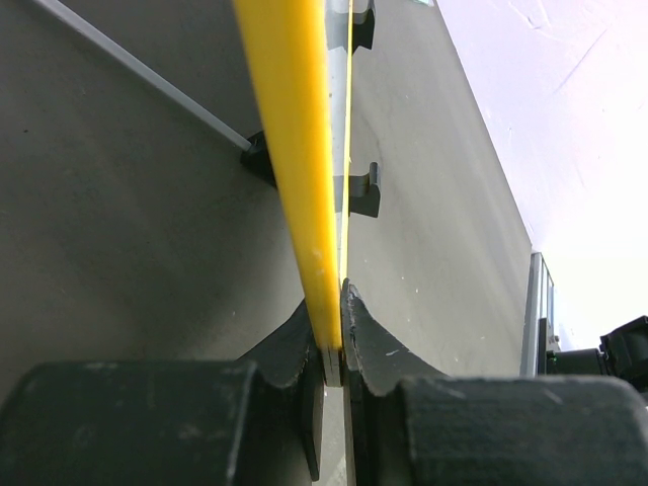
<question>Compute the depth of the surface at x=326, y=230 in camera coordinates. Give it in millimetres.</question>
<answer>68 mm.</answer>
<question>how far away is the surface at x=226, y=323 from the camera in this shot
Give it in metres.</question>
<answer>0.149 m.</answer>
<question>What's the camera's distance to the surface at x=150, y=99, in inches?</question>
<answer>5.9 in.</answer>
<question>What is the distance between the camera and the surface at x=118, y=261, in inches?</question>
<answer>4.8 in.</answer>
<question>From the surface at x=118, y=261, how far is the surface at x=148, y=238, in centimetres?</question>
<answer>1.4 cm.</answer>
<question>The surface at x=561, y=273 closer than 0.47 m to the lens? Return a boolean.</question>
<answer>False</answer>
